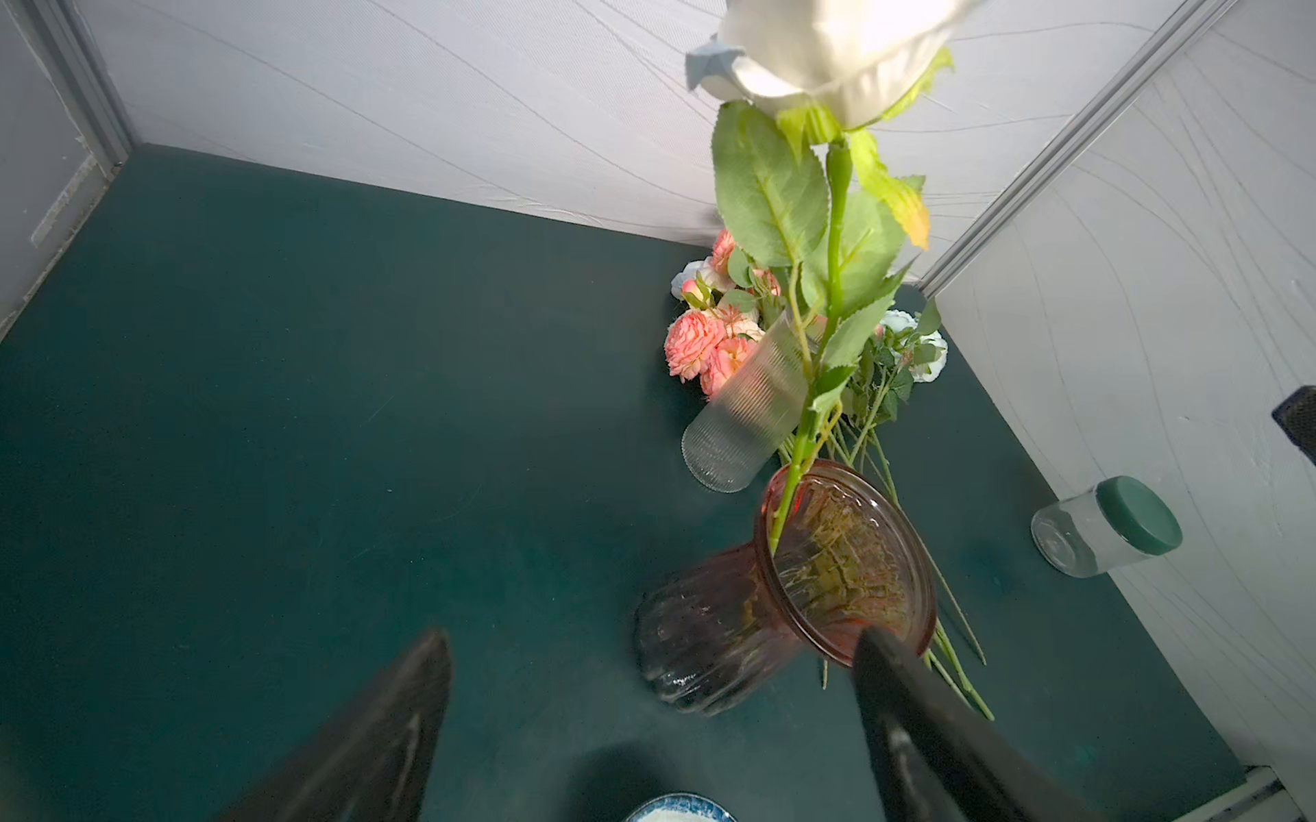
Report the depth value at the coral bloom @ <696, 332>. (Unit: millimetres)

487

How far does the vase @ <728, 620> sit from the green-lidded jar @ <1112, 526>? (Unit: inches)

20.9

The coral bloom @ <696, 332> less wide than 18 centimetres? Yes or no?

yes

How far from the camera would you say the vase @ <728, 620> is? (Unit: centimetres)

26.9

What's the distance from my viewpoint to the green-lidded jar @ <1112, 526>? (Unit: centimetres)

51.3

